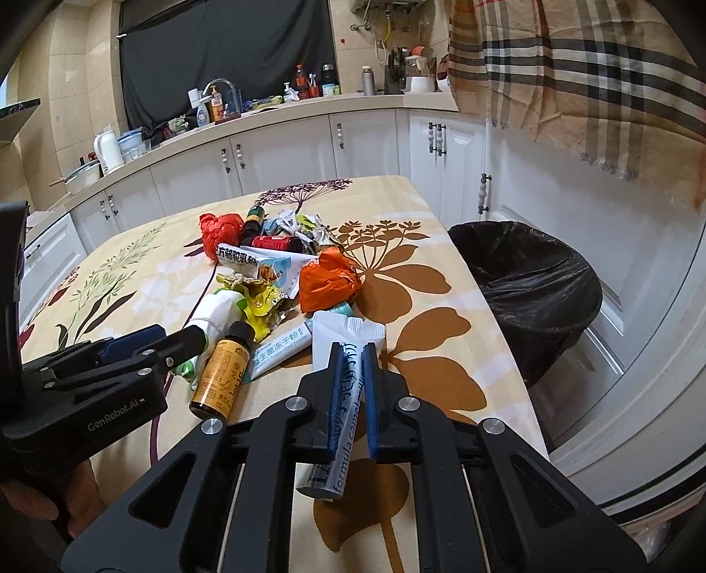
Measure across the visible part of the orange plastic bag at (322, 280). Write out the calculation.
Actual size ≈ 4.2 cm
Edge pixels: (299, 289), (355, 268)
Size in pixels = √((355 - 299)² + (289 - 268)²) = 60 px
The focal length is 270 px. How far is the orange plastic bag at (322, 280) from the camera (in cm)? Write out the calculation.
Depth = focal length · actual size / size in pixels = 270 · 4.2 / 60 = 18.9 cm
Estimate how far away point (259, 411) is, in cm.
14.0
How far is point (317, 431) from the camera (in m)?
0.067
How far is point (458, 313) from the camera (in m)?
0.185
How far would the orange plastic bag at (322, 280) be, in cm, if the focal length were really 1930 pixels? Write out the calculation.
Depth = focal length · actual size / size in pixels = 1930 · 4.2 / 60 = 135.1 cm
